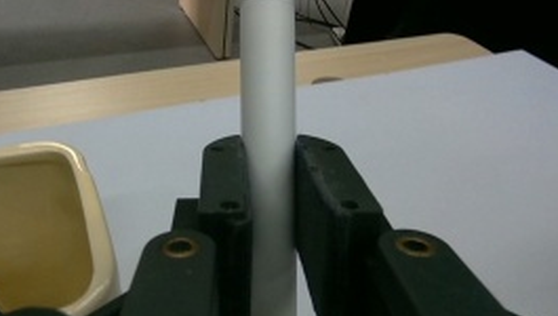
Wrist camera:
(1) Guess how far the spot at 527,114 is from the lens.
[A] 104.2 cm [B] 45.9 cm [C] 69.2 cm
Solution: [B] 45.9 cm
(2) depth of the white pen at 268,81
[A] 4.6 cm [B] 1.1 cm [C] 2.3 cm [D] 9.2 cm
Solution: [D] 9.2 cm
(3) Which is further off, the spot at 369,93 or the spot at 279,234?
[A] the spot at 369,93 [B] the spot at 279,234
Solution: [A] the spot at 369,93
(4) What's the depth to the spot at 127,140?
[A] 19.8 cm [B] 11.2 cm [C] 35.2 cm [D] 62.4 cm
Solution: [C] 35.2 cm
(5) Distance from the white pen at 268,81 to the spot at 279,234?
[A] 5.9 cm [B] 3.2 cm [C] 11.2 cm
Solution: [B] 3.2 cm
